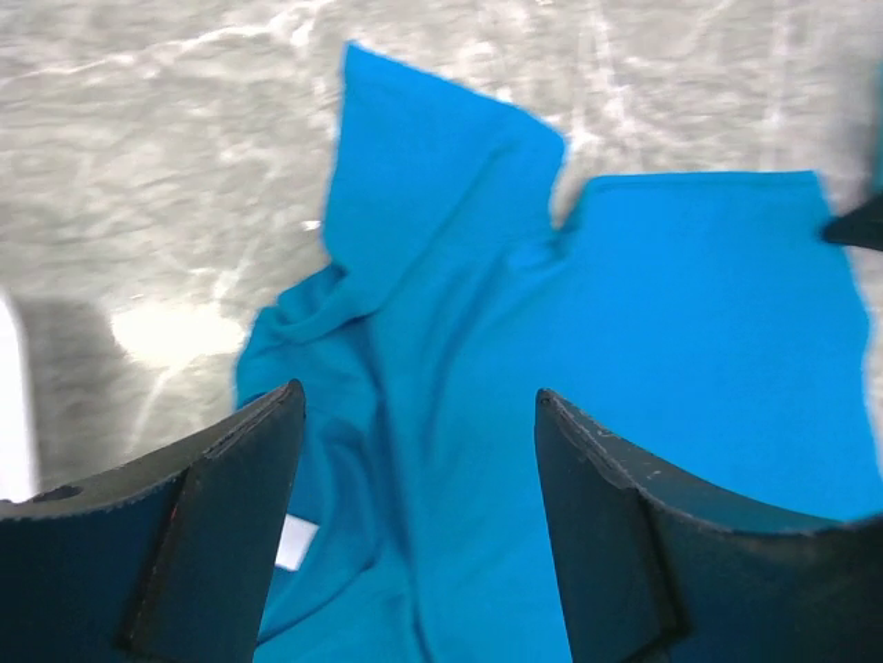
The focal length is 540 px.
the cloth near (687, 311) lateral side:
Right.
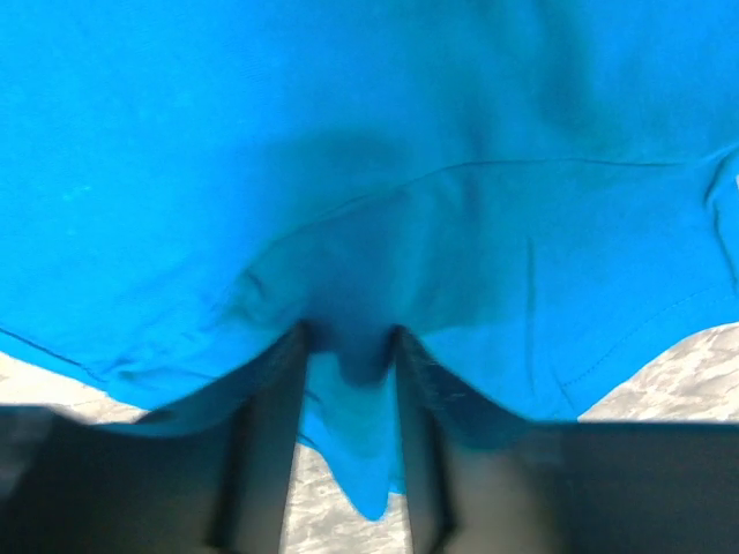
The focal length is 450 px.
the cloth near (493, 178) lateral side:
Right.
